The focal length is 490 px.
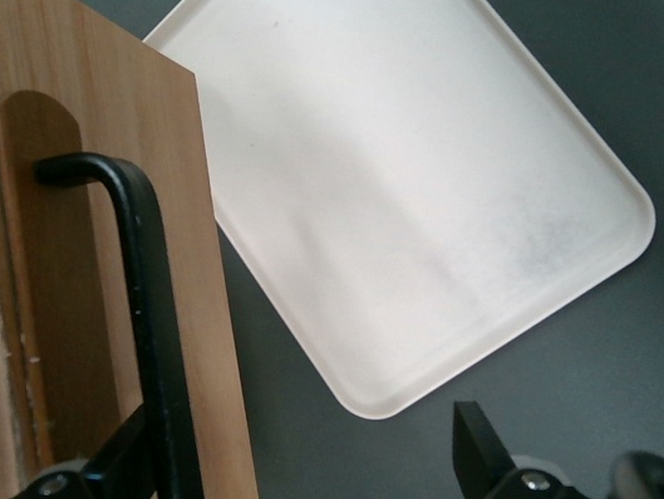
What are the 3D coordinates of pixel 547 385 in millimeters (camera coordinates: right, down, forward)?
(158, 100, 353)

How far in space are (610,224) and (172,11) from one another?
391mm

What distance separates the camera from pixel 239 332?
42.2 cm

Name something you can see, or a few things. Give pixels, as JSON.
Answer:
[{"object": "black wire", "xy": [155, 319]}]

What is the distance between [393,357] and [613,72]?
0.260m

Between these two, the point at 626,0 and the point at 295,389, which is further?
the point at 295,389

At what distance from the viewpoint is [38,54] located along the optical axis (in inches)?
6.15

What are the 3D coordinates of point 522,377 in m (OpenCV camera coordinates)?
(0.142, 0.095, 0.357)

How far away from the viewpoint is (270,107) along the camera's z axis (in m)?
0.402

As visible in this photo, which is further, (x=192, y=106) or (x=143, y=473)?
(x=192, y=106)

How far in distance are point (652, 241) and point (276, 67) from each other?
1.023ft

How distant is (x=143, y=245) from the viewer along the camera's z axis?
130 mm

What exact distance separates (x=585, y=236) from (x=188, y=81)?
280 mm

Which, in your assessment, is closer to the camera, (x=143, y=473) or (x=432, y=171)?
(x=143, y=473)

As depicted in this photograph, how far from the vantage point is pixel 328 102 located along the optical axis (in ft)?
1.273

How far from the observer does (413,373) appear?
1.242 feet

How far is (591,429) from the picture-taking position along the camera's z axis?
346mm

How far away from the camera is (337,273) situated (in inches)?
15.44
